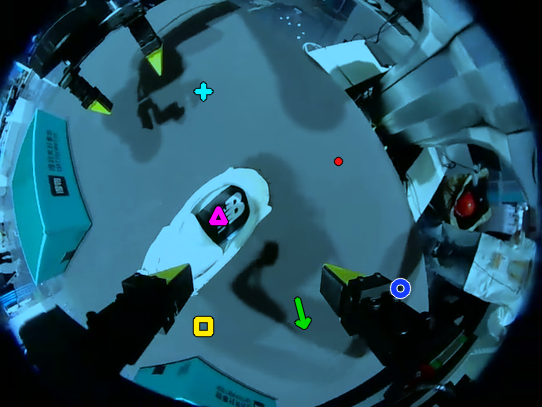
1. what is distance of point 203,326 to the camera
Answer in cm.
approximately 29.0 centimetres
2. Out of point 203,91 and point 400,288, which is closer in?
point 203,91
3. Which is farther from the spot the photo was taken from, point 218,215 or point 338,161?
point 338,161
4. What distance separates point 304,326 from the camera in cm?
approximately 30.8 centimetres
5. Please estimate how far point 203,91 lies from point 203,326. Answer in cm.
approximately 46.3 centimetres
